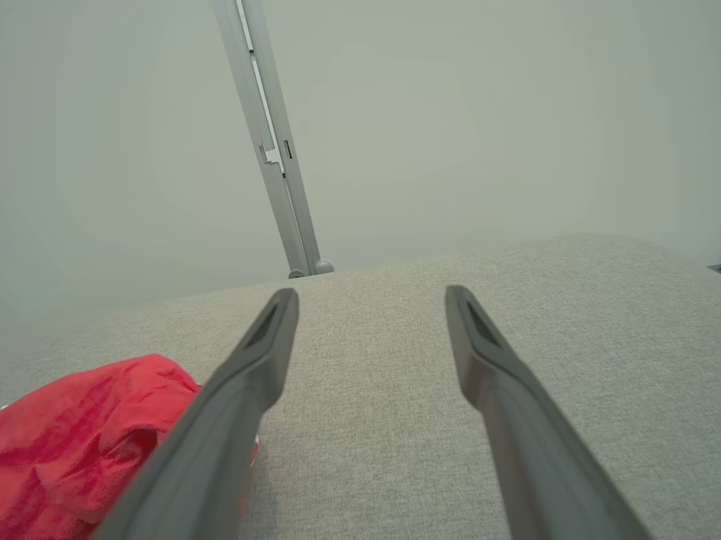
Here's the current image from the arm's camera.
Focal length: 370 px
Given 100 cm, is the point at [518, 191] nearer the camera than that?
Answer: Yes.
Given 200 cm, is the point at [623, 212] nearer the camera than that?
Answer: Yes.
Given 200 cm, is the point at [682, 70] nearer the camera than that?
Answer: Yes.
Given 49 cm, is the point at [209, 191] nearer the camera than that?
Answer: No.
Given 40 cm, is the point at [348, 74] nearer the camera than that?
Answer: No.
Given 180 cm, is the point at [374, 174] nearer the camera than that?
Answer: Yes.
